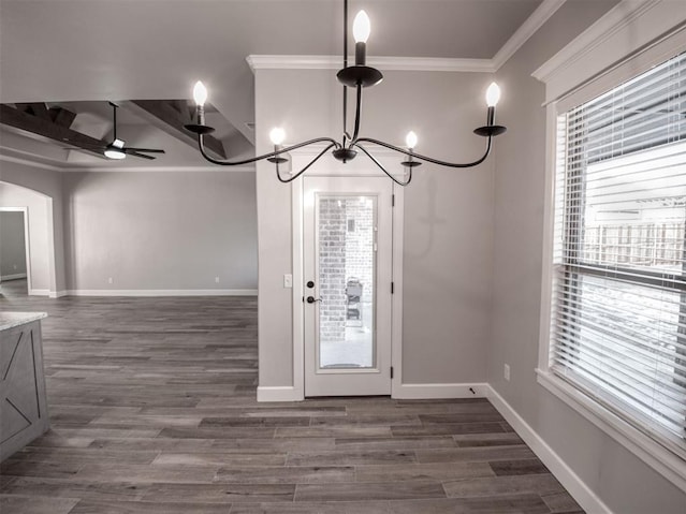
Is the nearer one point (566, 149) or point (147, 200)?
point (566, 149)

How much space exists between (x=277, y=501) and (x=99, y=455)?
1331 mm

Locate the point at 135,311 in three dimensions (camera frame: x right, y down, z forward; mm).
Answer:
(-3912, 1033, 6026)

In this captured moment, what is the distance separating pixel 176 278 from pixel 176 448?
5876 mm

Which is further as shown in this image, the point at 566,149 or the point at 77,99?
the point at 77,99

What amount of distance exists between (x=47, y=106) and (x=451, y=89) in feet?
19.3

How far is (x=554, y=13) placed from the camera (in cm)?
195

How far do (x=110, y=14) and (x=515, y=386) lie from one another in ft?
12.7

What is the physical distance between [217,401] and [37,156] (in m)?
6.45

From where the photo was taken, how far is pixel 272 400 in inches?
110

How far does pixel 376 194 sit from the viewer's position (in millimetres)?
2732

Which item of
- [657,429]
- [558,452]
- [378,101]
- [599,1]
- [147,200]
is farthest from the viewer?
[147,200]

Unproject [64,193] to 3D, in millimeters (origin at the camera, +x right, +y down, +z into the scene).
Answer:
(-6346, -1446, 7288)

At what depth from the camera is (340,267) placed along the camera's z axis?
9.16 ft

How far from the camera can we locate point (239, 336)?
471cm

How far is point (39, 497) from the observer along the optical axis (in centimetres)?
182

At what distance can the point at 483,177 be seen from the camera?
8.91 feet

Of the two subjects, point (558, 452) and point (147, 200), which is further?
point (147, 200)

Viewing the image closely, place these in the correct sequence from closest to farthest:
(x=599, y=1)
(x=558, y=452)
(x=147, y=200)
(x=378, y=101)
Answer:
(x=599, y=1), (x=558, y=452), (x=378, y=101), (x=147, y=200)

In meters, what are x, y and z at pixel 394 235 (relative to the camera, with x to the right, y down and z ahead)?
(0.44, -0.19, 2.75)

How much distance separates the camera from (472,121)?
107 inches

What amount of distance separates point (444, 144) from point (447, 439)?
2.31 metres

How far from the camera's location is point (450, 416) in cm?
257
